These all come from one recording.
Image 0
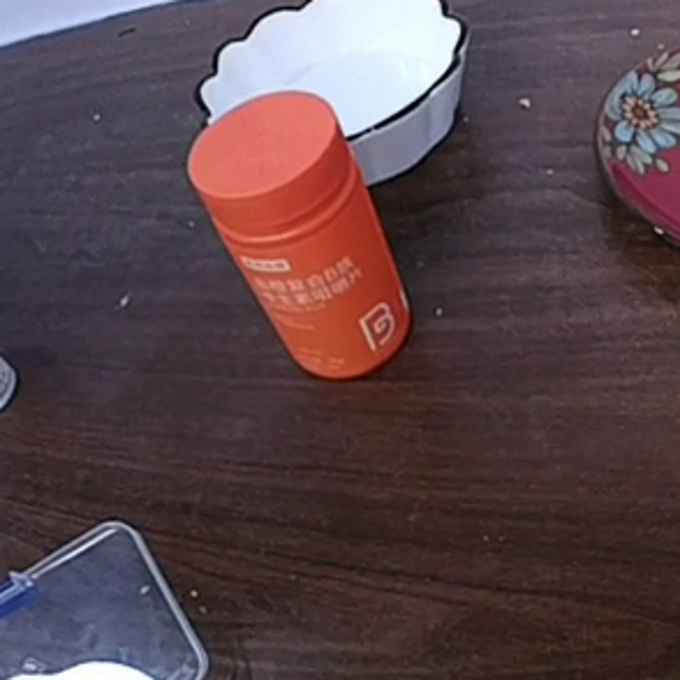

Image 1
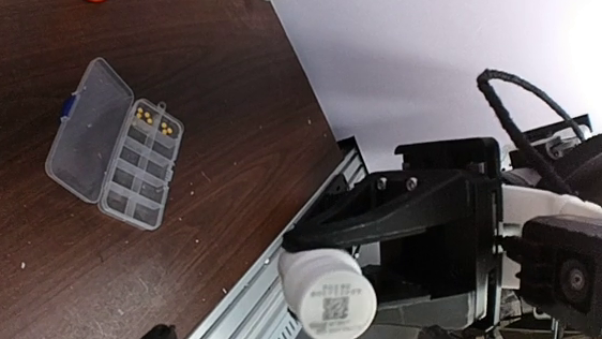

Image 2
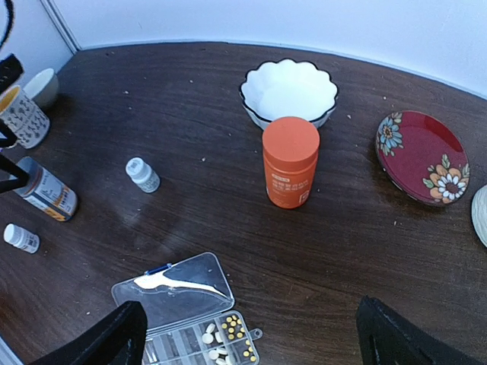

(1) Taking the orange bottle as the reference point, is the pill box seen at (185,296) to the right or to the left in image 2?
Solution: Left.
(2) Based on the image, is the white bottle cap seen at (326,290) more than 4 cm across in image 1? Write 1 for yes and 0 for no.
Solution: 0
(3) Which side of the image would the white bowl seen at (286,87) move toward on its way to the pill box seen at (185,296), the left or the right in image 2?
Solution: Left.
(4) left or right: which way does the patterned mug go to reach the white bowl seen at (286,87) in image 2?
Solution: Right.
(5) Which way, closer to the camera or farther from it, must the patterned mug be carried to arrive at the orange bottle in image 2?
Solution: Closer.
